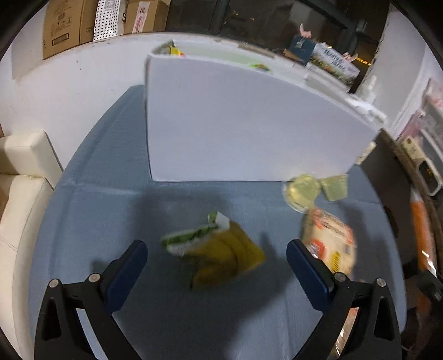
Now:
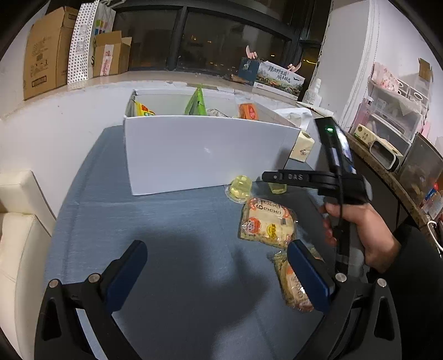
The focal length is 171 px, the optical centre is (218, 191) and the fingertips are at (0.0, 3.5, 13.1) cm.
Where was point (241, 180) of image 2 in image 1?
[305, 181]
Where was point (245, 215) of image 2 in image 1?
[307, 233]
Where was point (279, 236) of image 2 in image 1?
[341, 270]
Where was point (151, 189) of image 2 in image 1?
[179, 174]
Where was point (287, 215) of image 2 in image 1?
[351, 240]
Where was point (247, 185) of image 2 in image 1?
[312, 188]
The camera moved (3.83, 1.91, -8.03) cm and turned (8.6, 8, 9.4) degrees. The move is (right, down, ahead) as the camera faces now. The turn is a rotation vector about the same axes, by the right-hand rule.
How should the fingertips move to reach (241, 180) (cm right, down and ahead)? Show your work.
Same point in image 1: (305, 181)
Lens distortion: too large to triangulate
Depth ≈ 27.0 cm
Right of the camera = (x - centre x) · depth / focal length = (241 - 218) · 27.0 / 171 = 3.6 cm
Down from the camera = (y - centre y) · depth / focal length = (180 - 191) · 27.0 / 171 = -1.7 cm
From the fingertips = (right, down, depth) - fingertips = (3.6, -1.7, 27.0) - (0.0, 3.5, 13.1) = (3.6, -5.2, 13.9) cm
Would closing now pinch that exact spot? no
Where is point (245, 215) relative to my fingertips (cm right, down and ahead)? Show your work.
Same point in image 1: (307, 233)
Lens distortion: too large to triangulate
Depth ≈ 23.9 cm
Right of the camera = (x - centre x) · depth / focal length = (245 - 218) · 23.9 / 171 = 3.8 cm
Down from the camera = (y - centre y) · depth / focal length = (215 - 191) · 23.9 / 171 = 3.4 cm
From the fingertips = (right, down, depth) - fingertips = (3.8, 3.4, 23.9) - (0.0, 3.5, 13.1) = (3.8, -0.1, 10.8) cm
Would closing now pinch that exact spot? no
